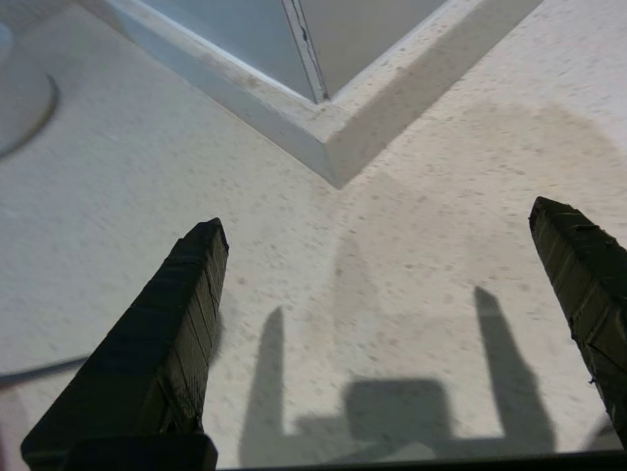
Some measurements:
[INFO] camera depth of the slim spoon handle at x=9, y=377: 0.250 metres.
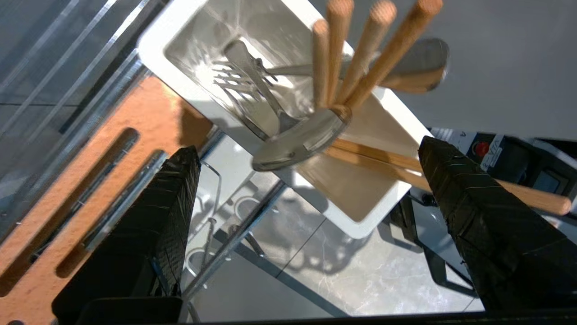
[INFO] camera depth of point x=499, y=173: 0.601 metres.
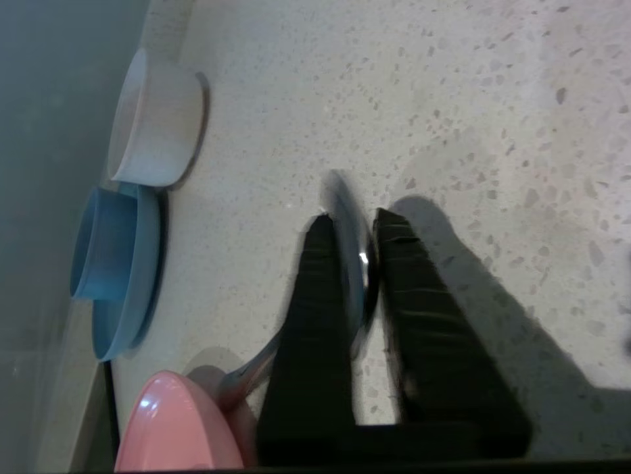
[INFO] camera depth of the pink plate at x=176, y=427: 0.269 metres.
